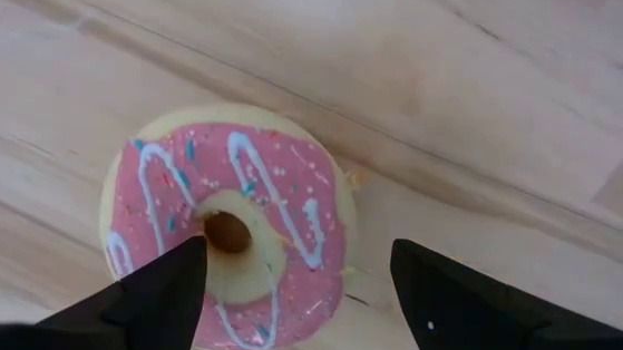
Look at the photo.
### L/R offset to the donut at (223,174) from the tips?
2.3 centimeters left

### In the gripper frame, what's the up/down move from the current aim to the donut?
2.5 centimeters up

